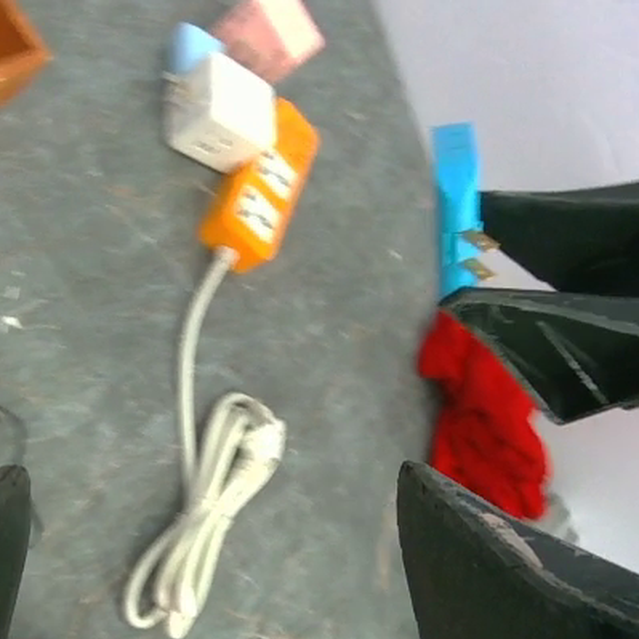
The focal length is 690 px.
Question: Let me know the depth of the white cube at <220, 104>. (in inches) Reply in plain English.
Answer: The camera sees the white cube at <220, 104> at a depth of 18.7 inches.

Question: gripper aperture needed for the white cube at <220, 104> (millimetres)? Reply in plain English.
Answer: For the white cube at <220, 104>, the width is 83 millimetres.

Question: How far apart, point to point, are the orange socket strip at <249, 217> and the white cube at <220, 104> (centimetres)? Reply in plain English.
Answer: The orange socket strip at <249, 217> and the white cube at <220, 104> are 7.9 centimetres apart.

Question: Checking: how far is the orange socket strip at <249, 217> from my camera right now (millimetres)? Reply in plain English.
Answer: The distance between the lens and the orange socket strip at <249, 217> is 504 millimetres.

